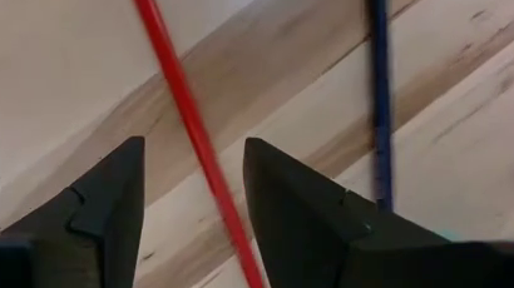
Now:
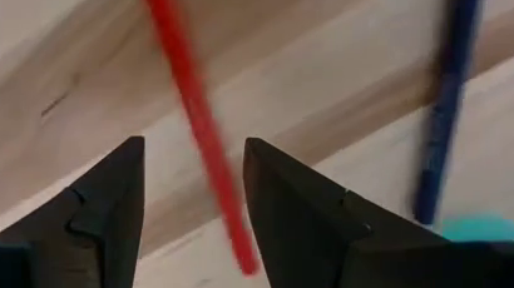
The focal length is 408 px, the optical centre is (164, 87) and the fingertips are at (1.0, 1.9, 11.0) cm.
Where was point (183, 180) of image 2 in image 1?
[203, 227]
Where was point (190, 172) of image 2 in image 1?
[208, 219]
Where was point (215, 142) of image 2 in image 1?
[225, 191]
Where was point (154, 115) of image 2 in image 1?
[180, 176]
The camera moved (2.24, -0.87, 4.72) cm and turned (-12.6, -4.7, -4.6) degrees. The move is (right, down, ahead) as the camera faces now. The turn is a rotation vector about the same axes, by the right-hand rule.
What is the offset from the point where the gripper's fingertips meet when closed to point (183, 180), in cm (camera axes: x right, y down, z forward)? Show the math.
In image 1: (203, 227)
Lens distortion: small
With the camera's turn undone = (203, 227) rotated by (12.6, 4.7, 4.6) degrees = (227, 137)
Parallax in x = 227 − 183 = 44 px
Pixels from centre = 227 − 164 = 63 px
Depth = (focal length × move right − pixels from centre × move ahead) ÷ parallax = (408 × 2.24 − 63 × 4.72) ÷ 44 = (913.92 − 297.36) ÷ 44 = 616.56 ÷ 44 = 14.0 cm
Right of the camera = (x − centre x) × depth ÷ focal length = (183 − 164) × 14.0 ÷ 408 = 0.7 cm
Down from the camera = (y − centre y) × depth ÷ focal length = (180 − 87) × 14.0 ÷ 408 = 3.2 cm
Offset = (right, down, depth) − fingertips = (0.7, 3.2, 14.0) − (1.0, 1.9, 11.0) = (-0.3, 1.3, 3.0) cm
Between the fingers? no
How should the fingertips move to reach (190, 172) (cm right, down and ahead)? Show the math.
In image 1: (208, 219)
Lens distortion: small
With the camera's turn undone = (208, 219) rotated by (12.6, 4.7, 4.6) degrees = (233, 130)
Parallax in x = 233 − 190 = 43 px
Pixels from centre = 233 − 164 = 69 px
Depth = (focal length × move right − pixels from centre × move ahead) ÷ parallax = (408 × 2.24 − 69 × 4.72) ÷ 43 = (913.92 − 325.68) ÷ 43 = 588.24 ÷ 43 = 13.7 cm
Right of the camera = (x − centre x) × depth ÷ focal length = (190 − 164) × 13.7 ÷ 408 = 0.9 cm
Down from the camera = (y − centre y) × depth ÷ focal length = (172 − 87) × 13.7 ÷ 408 = 2.9 cm
Offset = (right, down, depth) − fingertips = (0.9, 2.9, 13.7) − (1.0, 1.9, 11.0) = (-0.1, 1.0, 2.7) cm
Between the fingers? no
